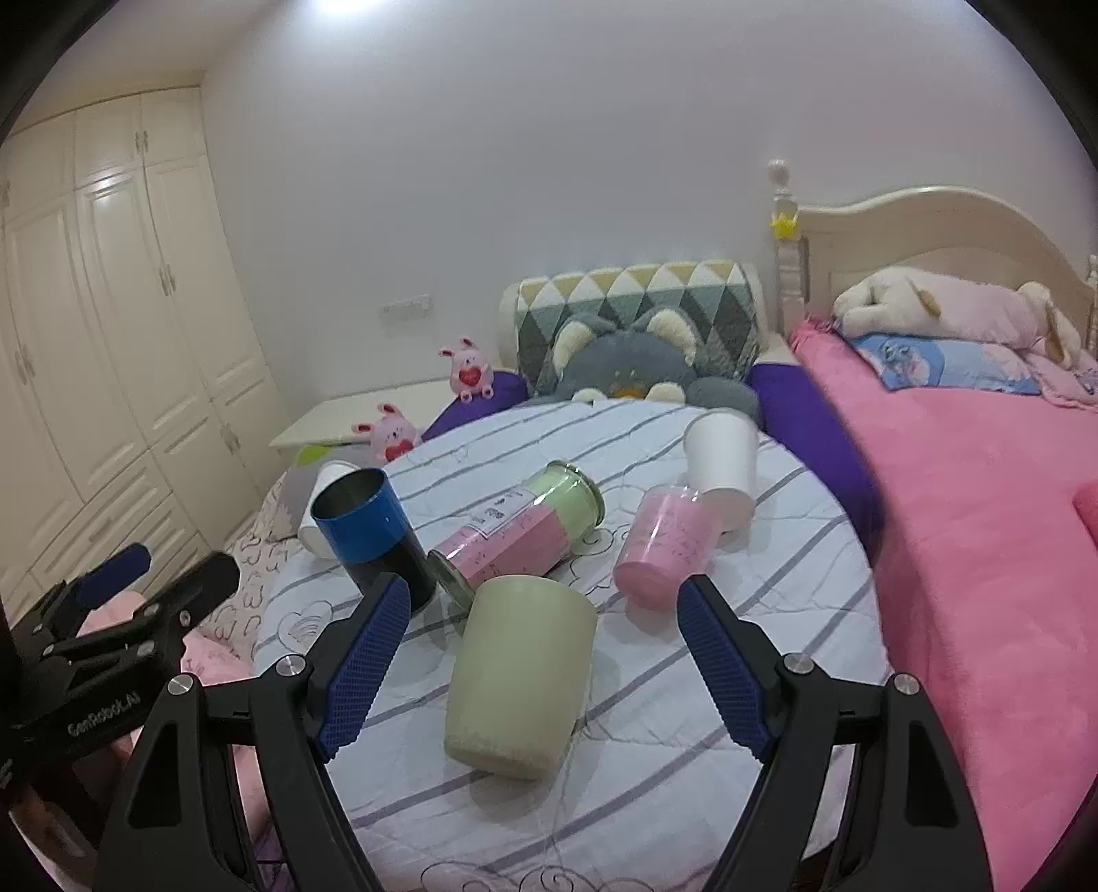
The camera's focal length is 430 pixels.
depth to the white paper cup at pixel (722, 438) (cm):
33
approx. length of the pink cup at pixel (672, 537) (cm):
9
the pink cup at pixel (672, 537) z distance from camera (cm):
26
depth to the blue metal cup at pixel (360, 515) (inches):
11
